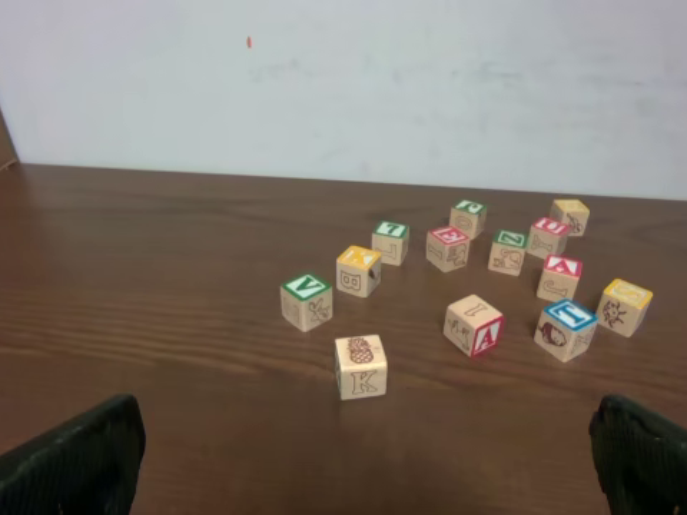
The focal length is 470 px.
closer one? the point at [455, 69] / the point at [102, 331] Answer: point at [102, 331]
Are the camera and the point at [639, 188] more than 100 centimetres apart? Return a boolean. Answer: False
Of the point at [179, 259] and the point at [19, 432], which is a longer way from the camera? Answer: point at [179, 259]
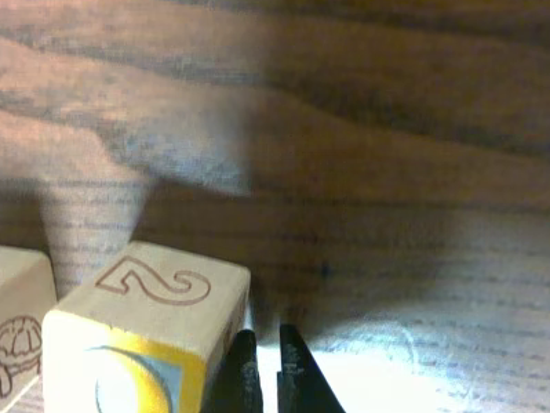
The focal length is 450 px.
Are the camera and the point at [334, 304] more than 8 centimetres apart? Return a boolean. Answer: True
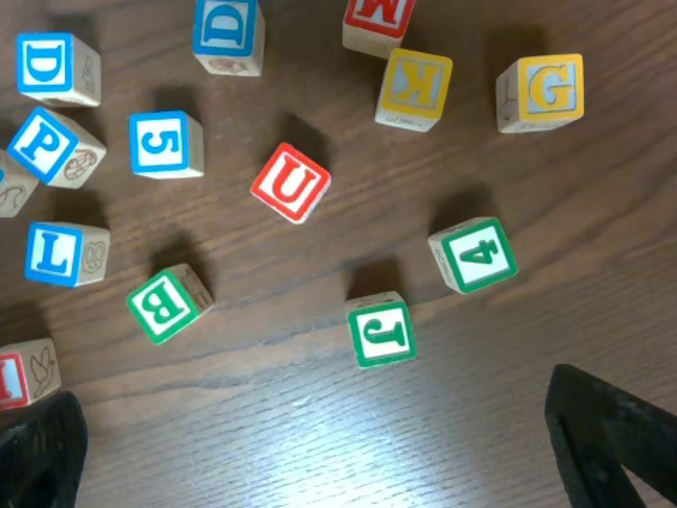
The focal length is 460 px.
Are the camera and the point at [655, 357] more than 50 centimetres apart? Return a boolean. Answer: False
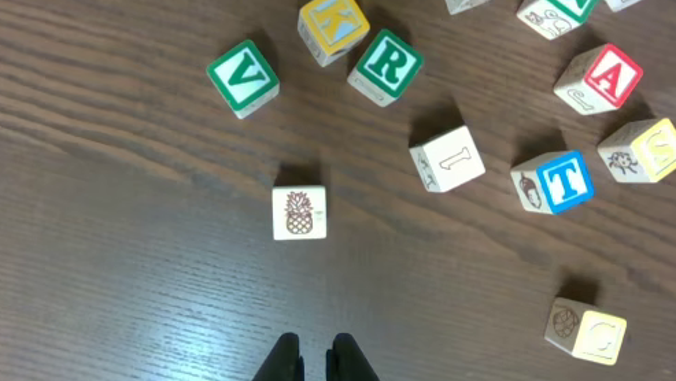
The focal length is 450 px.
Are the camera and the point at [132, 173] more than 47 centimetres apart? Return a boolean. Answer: False
